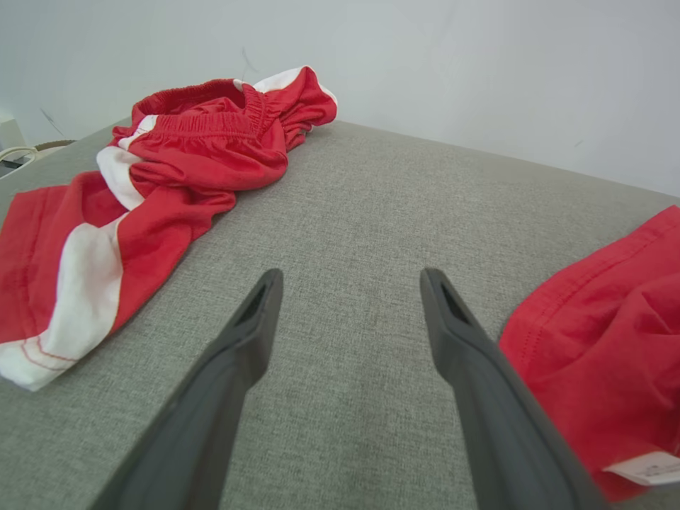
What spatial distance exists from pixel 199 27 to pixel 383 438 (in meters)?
0.636

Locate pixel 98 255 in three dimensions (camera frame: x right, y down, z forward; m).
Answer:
(-0.116, 0.000, 0.166)

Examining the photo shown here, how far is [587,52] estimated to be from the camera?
1.529 feet

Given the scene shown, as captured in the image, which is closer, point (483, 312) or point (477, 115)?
point (483, 312)

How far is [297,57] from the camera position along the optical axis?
21.16 inches

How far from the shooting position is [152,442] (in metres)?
0.060

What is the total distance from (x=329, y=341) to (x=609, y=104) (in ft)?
1.941

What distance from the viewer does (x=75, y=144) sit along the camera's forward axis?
32.5 cm

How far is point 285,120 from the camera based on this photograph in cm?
31.6

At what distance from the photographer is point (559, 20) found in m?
0.451

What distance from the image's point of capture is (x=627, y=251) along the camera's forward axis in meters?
0.245

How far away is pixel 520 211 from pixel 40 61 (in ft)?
2.727

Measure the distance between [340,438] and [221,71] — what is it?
60.5 centimetres

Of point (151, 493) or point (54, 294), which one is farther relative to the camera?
point (54, 294)

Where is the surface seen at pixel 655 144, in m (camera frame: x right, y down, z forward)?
(0.499, -0.174, 0.518)

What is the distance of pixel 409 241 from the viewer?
23.0cm

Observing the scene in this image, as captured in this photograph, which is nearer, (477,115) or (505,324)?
(505,324)

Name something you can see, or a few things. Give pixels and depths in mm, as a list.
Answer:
- red shorts (177, 163): 208 mm
